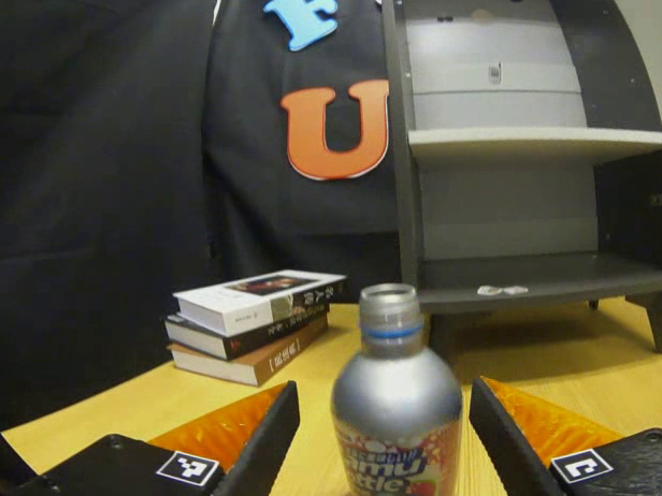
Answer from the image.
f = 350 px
<question>Which sits further from the lens, the point at x=226, y=242 or the point at x=281, y=278?
A: the point at x=226, y=242 B: the point at x=281, y=278</question>
<answer>A</answer>
<question>Estimate how far the point at x=279, y=291 lies from the point at x=176, y=168 in the physical scene.
A: 0.534 m B: 1.048 m</question>
<answer>A</answer>
<question>In three-dimensional space, how far apart are the point at x=608, y=73 and the point at x=228, y=25?
A: 0.672 m B: 2.880 m C: 1.773 m D: 1.092 m</question>
<answer>D</answer>
<question>I want to know how far the point at x=279, y=291 is from the camera.
A: 0.317 m B: 0.511 m</question>
<answer>B</answer>
<question>is the point at x=228, y=25 nearer to camera compared to the point at x=608, y=73
A: No B: Yes</question>
<answer>A</answer>
<question>Work out how far the point at x=328, y=344 is from the camera's viewpoint.
A: 0.572 m B: 0.200 m C: 0.338 m</question>
<answer>A</answer>
<question>the camera and the point at x=176, y=168 less than 0.43 m apart?
A: No B: Yes</question>
<answer>A</answer>
